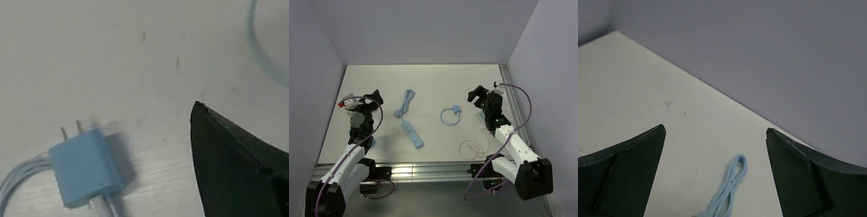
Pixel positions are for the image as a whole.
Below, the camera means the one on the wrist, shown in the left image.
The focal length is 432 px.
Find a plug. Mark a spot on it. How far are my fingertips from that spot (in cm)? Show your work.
Where the fingertips would meet: pixel (74, 115), depth ≈ 14.9 cm
Plug: pixel (88, 168), depth ≈ 30.4 cm
Forward = object depth − fingertip depth = 30.4 − 14.9 = 15.5 cm
Right of the fingertips ≈ 0.4 cm
Down from the fingertips ≈ 5.7 cm
Total distance = √(forward² + right² + down²) = √(15.5² + 0.4² + 5.7²) = 16.5 cm
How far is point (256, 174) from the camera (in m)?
0.087
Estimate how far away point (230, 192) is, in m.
0.103
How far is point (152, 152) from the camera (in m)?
0.308
